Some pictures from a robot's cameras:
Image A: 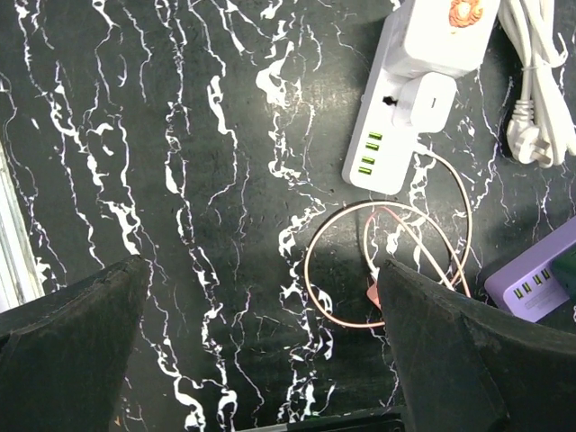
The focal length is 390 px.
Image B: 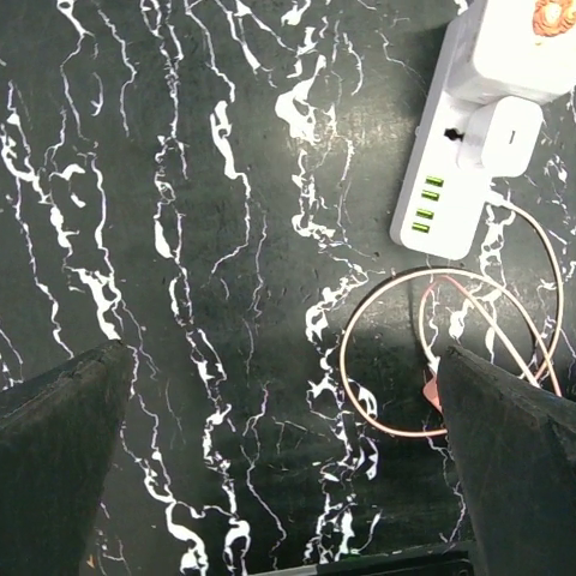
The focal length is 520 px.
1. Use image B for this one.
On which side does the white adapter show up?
right
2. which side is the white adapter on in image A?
right
